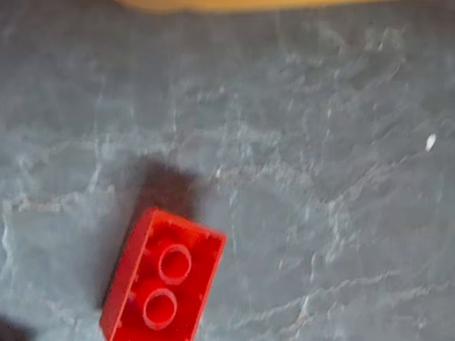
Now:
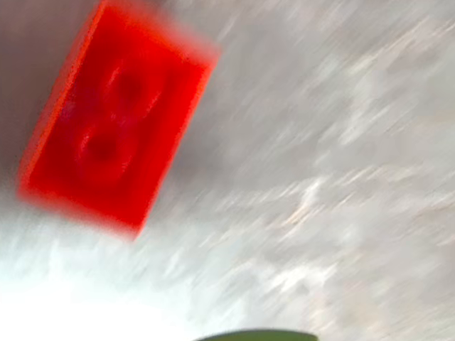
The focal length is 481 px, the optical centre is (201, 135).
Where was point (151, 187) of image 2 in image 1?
[191, 327]
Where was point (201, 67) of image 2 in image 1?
[219, 239]
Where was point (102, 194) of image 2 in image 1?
[159, 336]
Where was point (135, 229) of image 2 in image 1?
out of view
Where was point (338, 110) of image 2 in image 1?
[321, 238]
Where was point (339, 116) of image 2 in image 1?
[322, 243]
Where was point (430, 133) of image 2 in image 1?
[396, 243]
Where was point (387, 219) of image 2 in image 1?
[370, 314]
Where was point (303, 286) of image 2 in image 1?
out of view
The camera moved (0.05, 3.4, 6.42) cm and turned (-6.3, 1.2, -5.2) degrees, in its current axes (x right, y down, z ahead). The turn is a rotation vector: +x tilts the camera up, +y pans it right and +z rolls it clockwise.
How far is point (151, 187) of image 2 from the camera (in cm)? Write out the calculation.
Same point in image 1: (191, 327)
Lens distortion: small, but non-square pixels can throw off triangulation
Depth ≈ 12.5 cm
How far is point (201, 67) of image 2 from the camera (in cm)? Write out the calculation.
Same point in image 1: (219, 239)
Lens distortion: small, but non-square pixels can throw off triangulation
Depth ≈ 12.5 cm
